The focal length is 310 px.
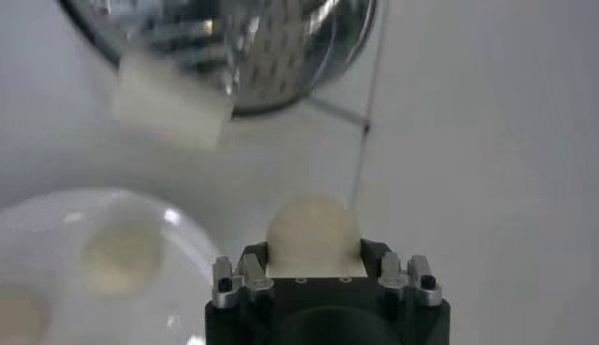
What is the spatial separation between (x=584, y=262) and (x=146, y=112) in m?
1.248

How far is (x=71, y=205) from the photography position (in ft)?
1.100

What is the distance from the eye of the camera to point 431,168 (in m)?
0.656

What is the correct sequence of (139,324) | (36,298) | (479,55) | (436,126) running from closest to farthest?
(36,298) → (139,324) → (436,126) → (479,55)

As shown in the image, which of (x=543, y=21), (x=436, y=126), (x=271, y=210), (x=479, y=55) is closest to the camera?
(x=271, y=210)

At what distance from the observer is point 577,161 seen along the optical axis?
971 millimetres

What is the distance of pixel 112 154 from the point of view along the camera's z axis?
380 millimetres

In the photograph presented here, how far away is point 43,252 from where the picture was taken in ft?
1.095

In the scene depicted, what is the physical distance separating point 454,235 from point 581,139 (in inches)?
27.91

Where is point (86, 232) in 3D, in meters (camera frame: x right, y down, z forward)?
(-0.247, 0.062, 0.351)

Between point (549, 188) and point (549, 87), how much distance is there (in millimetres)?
313

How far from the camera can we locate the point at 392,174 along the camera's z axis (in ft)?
1.966

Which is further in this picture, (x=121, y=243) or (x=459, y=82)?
(x=459, y=82)

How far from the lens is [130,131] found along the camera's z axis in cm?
39.1

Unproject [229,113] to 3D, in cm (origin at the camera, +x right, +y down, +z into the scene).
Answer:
(-6.0, -5.3, 25.5)

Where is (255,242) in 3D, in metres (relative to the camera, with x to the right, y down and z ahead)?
(-0.070, 0.095, 0.460)

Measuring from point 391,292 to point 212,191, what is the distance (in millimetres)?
333

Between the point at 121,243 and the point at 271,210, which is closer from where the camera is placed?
the point at 121,243

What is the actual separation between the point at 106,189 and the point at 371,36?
0.531 m

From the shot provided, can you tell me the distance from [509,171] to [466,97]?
237mm

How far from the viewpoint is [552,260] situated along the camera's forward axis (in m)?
0.855

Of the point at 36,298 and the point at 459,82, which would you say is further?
the point at 459,82

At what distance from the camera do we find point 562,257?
2.888ft
